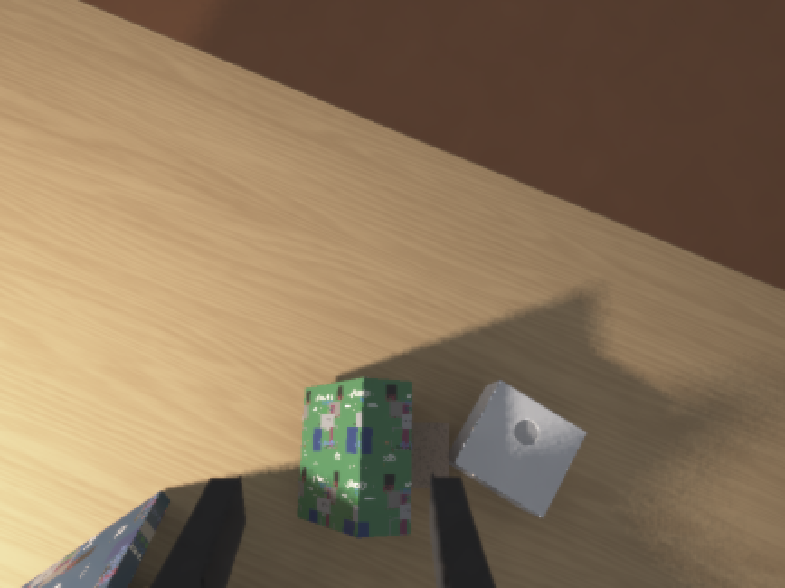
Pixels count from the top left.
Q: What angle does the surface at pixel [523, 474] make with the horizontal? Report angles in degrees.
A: 0
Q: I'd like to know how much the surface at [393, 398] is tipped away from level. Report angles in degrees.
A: 26
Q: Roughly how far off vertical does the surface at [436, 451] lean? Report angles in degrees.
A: 90
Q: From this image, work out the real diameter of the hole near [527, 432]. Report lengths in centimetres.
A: 2.2
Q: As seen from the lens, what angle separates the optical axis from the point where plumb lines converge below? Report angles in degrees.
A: 15
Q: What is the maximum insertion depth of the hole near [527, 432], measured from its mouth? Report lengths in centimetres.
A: 0.7
